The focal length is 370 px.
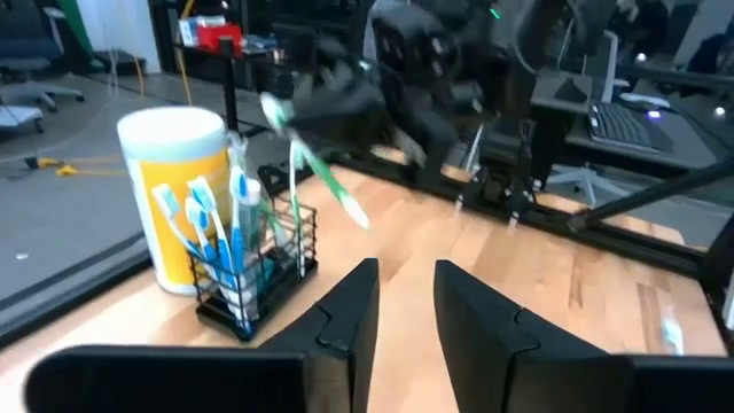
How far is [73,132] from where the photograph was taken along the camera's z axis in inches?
116.10

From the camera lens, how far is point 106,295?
0.46 metres

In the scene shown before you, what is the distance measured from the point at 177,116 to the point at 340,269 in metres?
0.29

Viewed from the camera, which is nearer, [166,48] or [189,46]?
[189,46]

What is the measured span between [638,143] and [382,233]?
75.9cm

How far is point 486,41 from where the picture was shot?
1.078ft

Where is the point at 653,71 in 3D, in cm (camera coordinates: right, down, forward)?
(210.6, -103.1, 273.3)

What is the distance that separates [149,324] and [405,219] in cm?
42.6

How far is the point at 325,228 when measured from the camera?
2.078 feet

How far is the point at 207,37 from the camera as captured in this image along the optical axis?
239.0 centimetres

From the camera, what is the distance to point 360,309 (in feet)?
0.24

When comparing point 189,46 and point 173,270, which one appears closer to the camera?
point 173,270

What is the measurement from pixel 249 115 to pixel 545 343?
12.612 ft

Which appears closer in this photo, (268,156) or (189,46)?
(189,46)

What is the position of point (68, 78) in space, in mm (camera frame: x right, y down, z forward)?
(-3397, -1478, 4126)

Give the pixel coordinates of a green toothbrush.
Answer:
(315, 166)

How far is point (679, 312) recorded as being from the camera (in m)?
0.53

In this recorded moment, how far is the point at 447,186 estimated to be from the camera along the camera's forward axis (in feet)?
2.61
